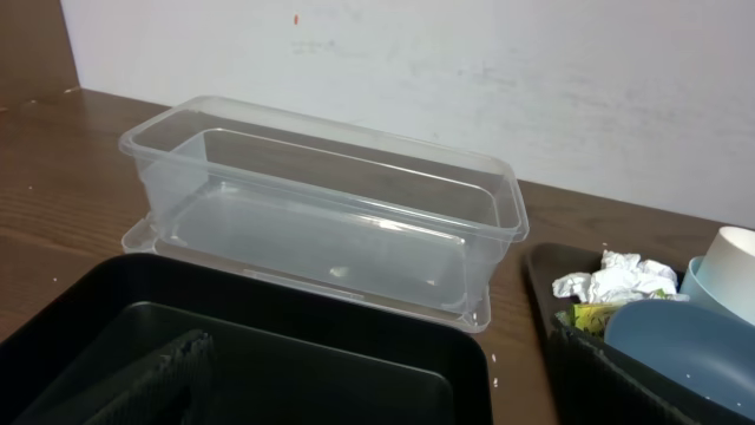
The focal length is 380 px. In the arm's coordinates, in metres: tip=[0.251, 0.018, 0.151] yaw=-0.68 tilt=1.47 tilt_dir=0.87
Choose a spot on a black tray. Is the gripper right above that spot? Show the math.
Black tray: pixel (295, 342)
Going straight down, the gripper lands: below the image
Error right in the image ≈ -0.031 m
Error up in the image ≈ 0.127 m
Image right, in the arm's axes = (cos(yaw), sin(yaw)) = (cos(-0.68), sin(-0.68)) = (0.778, -0.629)
Image up, in the arm's axes = (-sin(yaw), cos(yaw)) = (0.629, 0.778)
Move = error right × image right + error up × image up = -0.031 × (0.778, -0.629) + 0.127 × (0.629, 0.778) = (0.056, 0.118) m
Goal = tip + move = (0.251, 0.018) + (0.056, 0.118) = (0.307, 0.136) m
Distance to move = √(0.056² + 0.118²) = 0.131 m
Lined up (within 0.02 m)? 0.131 ≥ 0.02, so no
